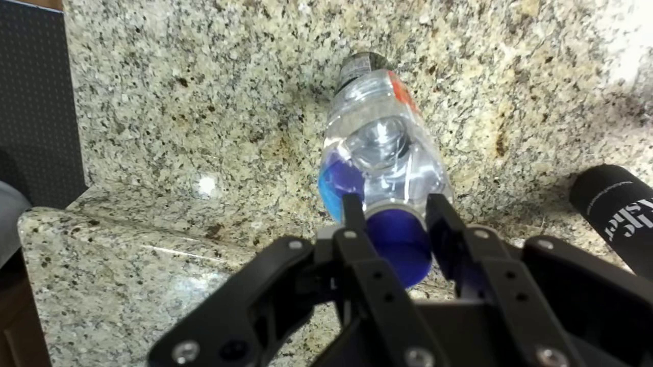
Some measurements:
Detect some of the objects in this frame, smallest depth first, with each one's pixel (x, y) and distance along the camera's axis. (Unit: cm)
- black cylindrical bottle: [617, 204]; 39.5 cm
- black mat: [40, 156]; 148.2 cm

